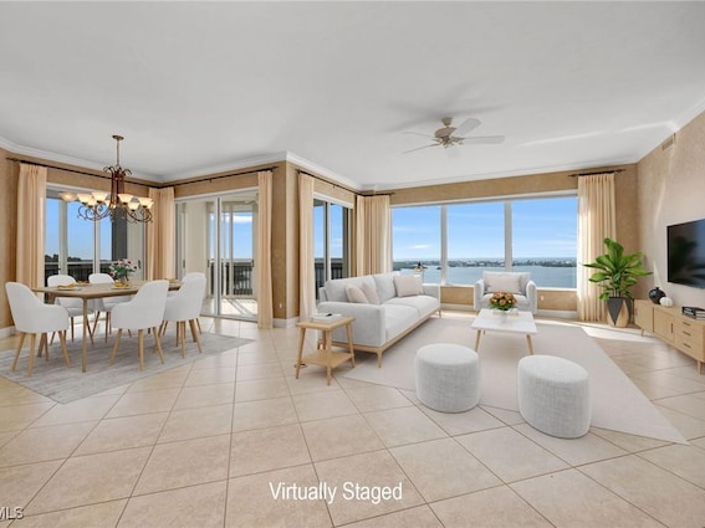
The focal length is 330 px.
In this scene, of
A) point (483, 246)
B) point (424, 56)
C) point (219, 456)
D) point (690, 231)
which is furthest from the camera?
point (483, 246)

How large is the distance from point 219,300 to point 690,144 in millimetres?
6984

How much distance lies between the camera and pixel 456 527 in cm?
143

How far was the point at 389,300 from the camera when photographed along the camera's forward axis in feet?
17.4

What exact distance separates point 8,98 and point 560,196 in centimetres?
799

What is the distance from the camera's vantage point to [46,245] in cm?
530

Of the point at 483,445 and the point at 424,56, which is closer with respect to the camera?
the point at 483,445

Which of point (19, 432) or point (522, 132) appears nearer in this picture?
point (19, 432)

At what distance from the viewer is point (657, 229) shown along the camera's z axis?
16.3ft

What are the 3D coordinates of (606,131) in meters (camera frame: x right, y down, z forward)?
(3.27, -1.72, 4.49)

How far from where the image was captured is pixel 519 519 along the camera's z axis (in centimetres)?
147

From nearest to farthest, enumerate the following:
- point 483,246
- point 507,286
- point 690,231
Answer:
1. point 690,231
2. point 507,286
3. point 483,246

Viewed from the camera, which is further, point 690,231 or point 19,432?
point 690,231

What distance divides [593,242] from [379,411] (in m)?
5.40

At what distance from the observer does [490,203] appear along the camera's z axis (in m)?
6.95

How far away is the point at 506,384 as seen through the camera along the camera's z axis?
3007 mm

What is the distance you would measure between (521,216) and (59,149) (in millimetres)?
8044

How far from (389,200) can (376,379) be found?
17.1ft

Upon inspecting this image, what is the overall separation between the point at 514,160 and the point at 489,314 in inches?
114

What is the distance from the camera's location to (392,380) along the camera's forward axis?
3.09 meters

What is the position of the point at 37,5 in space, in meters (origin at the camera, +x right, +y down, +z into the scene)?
(-2.01, -1.65, 2.01)

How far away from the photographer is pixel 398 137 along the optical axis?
4539 millimetres

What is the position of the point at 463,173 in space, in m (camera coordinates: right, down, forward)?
(2.15, -1.77, 6.62)
